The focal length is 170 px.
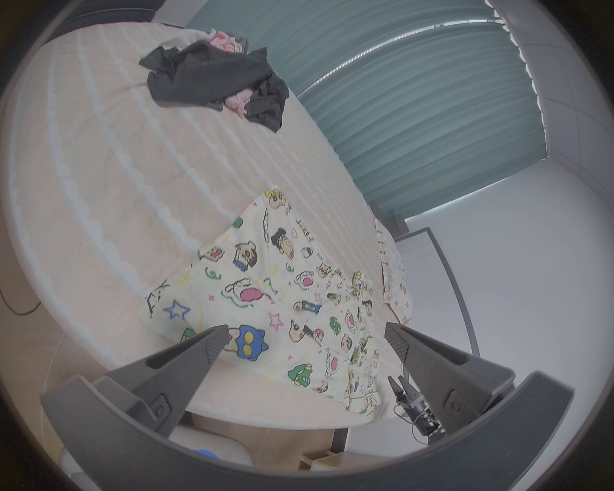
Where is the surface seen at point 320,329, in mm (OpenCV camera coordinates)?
(29, 163, 303)

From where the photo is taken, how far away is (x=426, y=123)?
104.0 cm

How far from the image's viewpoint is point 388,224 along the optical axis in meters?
1.74

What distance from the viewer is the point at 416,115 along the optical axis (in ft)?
3.37

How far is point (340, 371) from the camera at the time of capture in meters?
0.30

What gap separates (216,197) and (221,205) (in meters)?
0.01

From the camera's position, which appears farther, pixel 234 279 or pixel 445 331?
pixel 445 331

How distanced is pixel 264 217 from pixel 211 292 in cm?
15.6

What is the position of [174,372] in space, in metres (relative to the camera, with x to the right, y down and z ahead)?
(-0.050, 0.049, 0.043)

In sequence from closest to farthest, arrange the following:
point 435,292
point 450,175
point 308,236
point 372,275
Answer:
point 308,236
point 372,275
point 435,292
point 450,175

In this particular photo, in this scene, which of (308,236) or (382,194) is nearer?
(308,236)

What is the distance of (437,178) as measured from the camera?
1.34 meters

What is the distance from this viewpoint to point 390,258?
0.99 metres

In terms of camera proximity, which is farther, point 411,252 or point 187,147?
point 411,252

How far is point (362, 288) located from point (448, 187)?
5.571 ft

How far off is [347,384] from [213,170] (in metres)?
0.51

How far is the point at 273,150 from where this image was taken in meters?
0.42

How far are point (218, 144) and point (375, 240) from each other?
105.0 centimetres

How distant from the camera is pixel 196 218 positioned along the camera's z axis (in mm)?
195

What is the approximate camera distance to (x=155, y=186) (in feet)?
0.51

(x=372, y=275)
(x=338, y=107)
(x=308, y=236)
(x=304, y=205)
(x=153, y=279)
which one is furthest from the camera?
(x=338, y=107)

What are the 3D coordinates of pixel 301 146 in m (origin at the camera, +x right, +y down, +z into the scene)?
(-0.017, -0.395, 0.604)

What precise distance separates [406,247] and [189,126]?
1.68 metres
